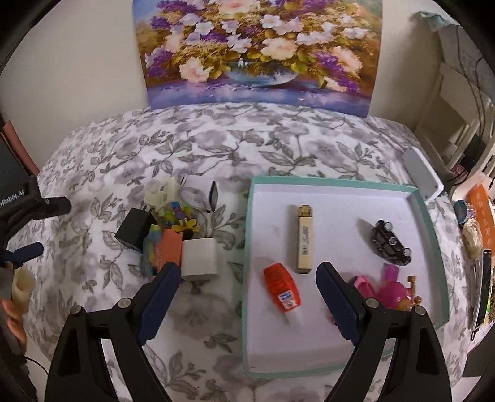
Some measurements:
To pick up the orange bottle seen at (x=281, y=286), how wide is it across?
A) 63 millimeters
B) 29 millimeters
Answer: B)
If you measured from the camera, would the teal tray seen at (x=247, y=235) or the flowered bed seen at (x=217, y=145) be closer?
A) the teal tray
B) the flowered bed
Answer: A)
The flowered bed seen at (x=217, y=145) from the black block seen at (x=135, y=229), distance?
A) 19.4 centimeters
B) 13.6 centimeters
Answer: A)
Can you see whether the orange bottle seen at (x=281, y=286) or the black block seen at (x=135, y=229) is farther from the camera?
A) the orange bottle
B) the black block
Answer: B)
